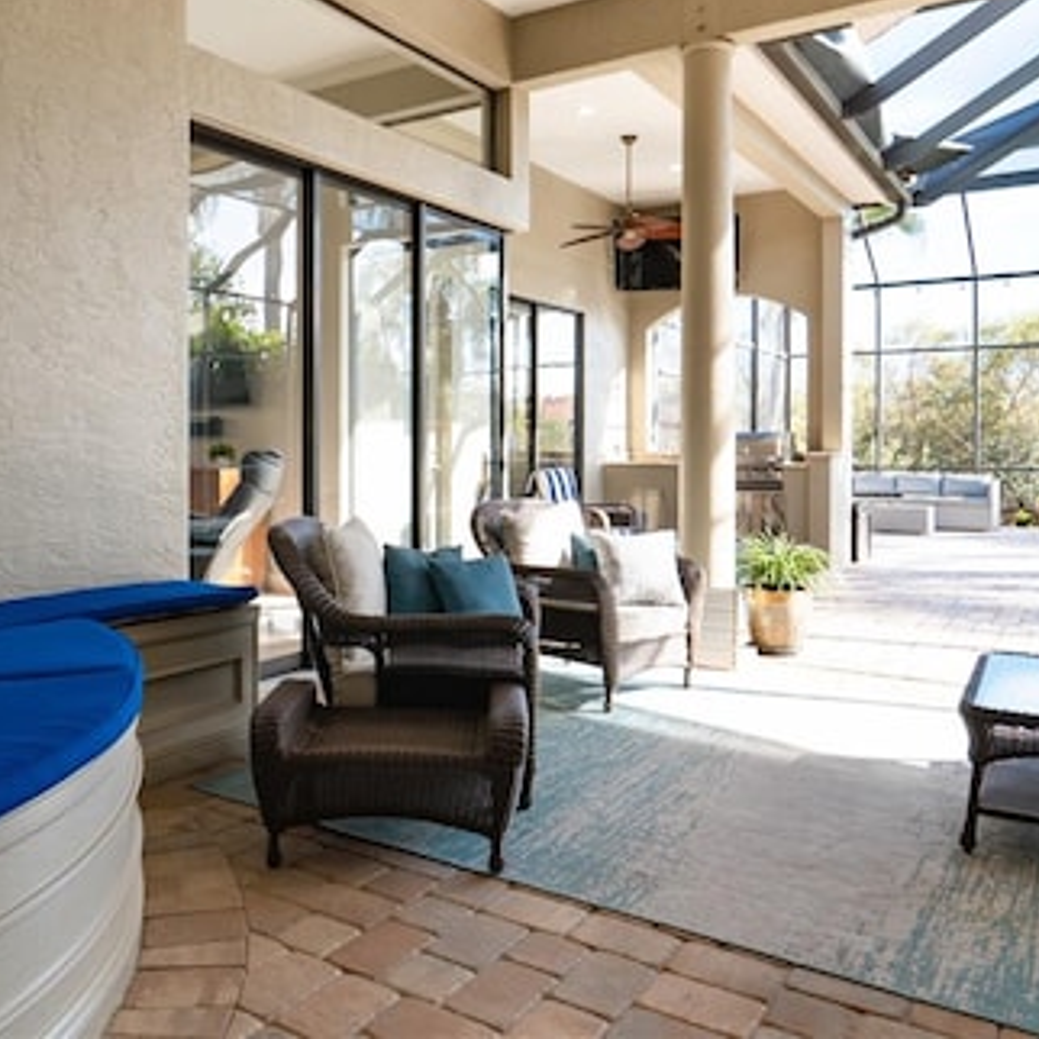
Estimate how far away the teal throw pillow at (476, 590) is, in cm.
387.0
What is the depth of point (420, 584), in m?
3.840
